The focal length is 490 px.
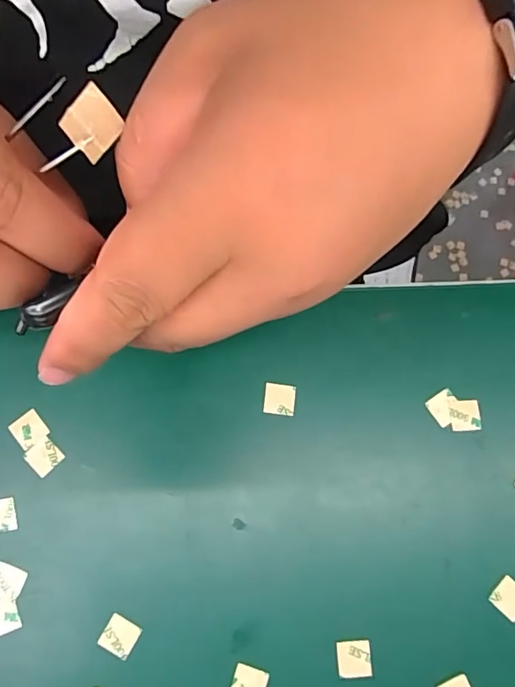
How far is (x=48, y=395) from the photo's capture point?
0.782ft

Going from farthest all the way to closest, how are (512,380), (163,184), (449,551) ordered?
(512,380)
(449,551)
(163,184)

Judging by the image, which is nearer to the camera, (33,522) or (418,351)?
(33,522)

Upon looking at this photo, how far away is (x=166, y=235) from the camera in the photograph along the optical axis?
11.8cm

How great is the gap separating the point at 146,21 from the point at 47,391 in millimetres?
167

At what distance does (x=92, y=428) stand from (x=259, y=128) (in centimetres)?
17.5

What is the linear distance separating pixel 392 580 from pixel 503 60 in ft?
0.692

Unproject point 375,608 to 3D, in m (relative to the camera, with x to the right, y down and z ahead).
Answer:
(0.056, 0.126, 0.230)

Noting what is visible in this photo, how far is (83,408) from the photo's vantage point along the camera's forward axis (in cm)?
23.9

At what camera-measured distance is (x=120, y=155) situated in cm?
14.6

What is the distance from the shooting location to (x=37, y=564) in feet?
0.716

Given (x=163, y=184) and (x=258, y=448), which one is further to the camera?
(x=258, y=448)

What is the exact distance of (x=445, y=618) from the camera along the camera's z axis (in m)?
0.234

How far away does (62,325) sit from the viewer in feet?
0.449

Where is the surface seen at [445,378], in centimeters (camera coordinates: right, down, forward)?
(9.7, 1.9, 26.4)

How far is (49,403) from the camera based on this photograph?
238mm

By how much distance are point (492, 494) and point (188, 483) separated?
0.152 meters

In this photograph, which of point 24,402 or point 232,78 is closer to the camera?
point 232,78

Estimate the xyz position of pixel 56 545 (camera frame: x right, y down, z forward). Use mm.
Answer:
(-96, 97, 221)

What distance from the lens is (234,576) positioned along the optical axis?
8.92 inches

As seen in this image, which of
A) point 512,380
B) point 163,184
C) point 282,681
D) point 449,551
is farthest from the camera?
point 512,380
